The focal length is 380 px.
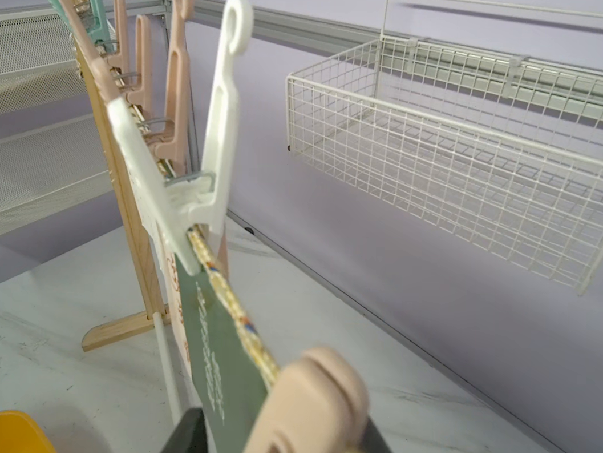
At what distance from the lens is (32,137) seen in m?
0.612

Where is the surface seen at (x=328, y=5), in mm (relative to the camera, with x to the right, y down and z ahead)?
(33, -265, 486)

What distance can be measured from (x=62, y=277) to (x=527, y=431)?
74.9cm

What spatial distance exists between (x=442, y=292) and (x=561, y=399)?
167 millimetres

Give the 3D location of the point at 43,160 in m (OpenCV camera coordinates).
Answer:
(-0.454, -0.108, 0.632)

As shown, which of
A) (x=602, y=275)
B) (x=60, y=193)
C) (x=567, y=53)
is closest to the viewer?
(x=567, y=53)

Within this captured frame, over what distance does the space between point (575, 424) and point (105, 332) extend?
2.078 ft

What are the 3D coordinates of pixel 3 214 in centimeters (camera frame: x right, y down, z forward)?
(-43.8, -1.6, 52.6)

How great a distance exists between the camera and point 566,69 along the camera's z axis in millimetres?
345

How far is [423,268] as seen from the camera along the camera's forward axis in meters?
0.558

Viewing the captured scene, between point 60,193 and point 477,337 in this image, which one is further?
point 60,193

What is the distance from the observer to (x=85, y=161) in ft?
2.235

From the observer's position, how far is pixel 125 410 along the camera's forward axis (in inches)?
19.67

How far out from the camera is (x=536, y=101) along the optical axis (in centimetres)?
36.5

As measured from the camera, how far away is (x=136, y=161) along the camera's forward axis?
0.099m

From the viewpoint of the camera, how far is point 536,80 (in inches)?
14.11

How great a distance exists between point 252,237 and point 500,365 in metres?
0.461

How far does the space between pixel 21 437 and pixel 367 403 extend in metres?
0.531

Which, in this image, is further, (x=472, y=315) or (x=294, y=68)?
(x=294, y=68)

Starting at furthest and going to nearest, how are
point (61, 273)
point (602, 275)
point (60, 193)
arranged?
point (61, 273), point (60, 193), point (602, 275)

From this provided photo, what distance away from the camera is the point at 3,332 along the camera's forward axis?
0.574m

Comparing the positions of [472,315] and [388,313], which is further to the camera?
[388,313]

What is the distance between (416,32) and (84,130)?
0.577 metres
